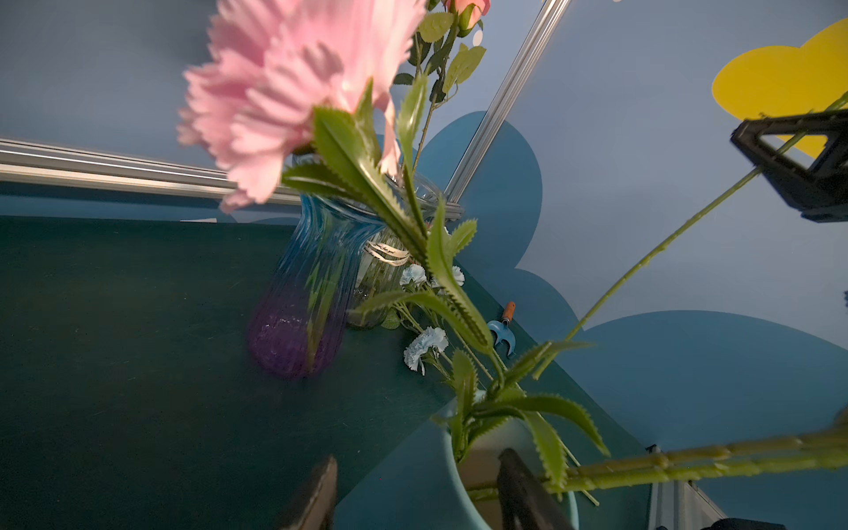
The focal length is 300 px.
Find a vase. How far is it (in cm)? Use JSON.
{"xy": [296, 330], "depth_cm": 30.0}
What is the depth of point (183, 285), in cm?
35.0
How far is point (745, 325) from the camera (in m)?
0.514
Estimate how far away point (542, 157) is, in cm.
65.9
